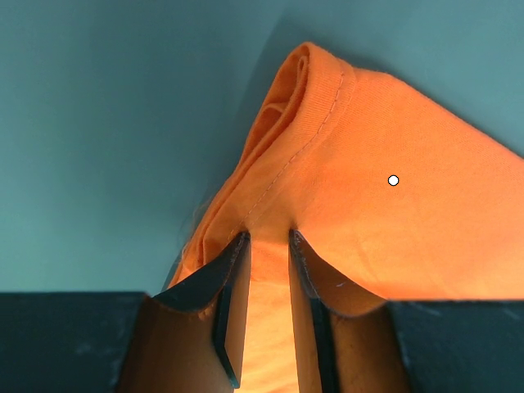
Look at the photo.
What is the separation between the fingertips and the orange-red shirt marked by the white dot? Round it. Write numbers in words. six centimetres
